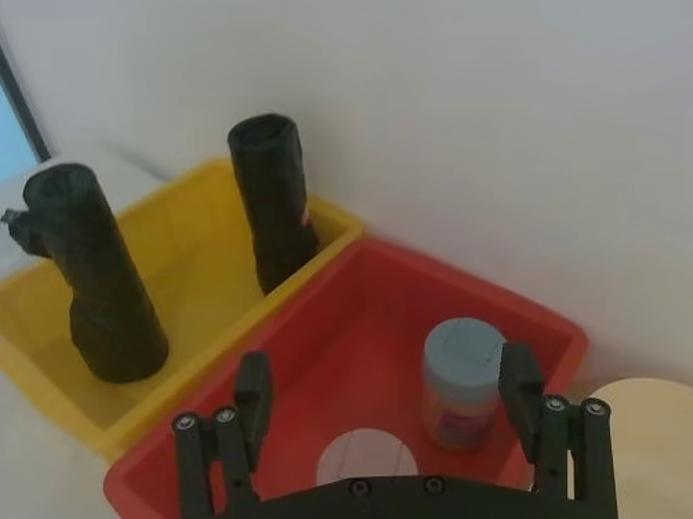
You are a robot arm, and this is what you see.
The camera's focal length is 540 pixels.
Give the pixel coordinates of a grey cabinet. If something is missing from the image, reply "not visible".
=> not visible
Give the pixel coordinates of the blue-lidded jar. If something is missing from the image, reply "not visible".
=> (465, 380)
